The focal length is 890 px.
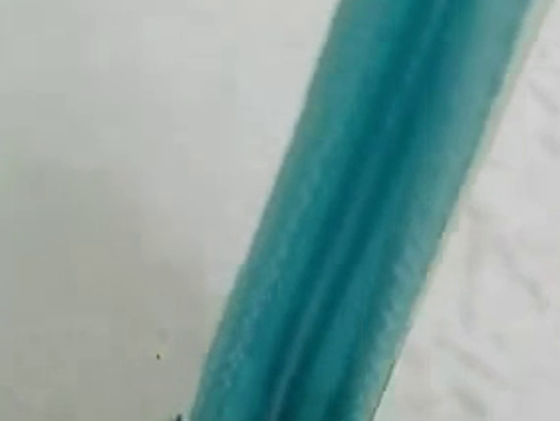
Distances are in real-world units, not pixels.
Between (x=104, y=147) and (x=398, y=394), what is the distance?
0.15 metres

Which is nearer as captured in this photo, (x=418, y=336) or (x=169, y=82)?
(x=418, y=336)

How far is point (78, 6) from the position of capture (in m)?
0.38

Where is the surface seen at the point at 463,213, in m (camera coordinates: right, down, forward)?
(0.062, 0.001, 0.306)

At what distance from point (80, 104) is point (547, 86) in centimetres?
17.7

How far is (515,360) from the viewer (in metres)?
0.28

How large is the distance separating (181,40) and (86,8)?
0.160 feet

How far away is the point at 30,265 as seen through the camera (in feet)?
1.07

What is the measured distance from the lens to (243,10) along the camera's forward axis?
0.37 metres

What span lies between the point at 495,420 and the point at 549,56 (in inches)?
5.33

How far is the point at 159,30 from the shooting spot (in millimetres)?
369

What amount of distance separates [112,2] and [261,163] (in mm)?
108

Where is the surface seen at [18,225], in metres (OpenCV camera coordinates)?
(-0.099, 0.006, 0.334)

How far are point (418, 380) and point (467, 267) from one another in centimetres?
4.2

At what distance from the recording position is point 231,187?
12.87 inches

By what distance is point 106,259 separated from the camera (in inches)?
12.64

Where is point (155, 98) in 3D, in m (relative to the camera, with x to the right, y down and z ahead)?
(-0.049, -0.044, 0.352)

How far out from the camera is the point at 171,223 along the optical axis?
0.32 metres

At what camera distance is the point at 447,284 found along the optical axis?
0.29 meters

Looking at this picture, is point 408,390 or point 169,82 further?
point 169,82
